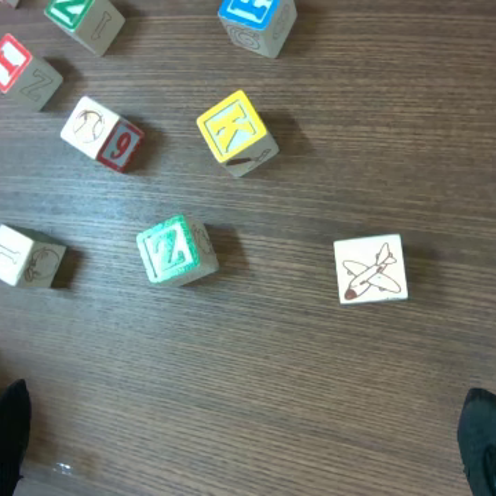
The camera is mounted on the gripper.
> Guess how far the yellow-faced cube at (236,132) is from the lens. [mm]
229 mm
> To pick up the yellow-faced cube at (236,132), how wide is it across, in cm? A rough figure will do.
3 cm
